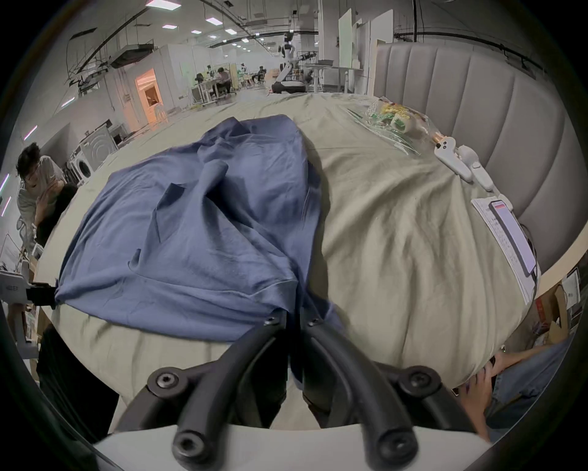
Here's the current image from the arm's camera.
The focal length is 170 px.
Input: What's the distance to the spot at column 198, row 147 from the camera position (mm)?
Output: 302
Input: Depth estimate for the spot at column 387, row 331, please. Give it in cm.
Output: 11.3
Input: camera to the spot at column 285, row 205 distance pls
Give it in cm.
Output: 17.4
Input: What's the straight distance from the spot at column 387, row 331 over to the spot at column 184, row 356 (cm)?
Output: 17.4
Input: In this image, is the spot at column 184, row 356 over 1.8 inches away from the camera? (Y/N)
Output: Y
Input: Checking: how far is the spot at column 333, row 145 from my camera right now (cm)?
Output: 29.2
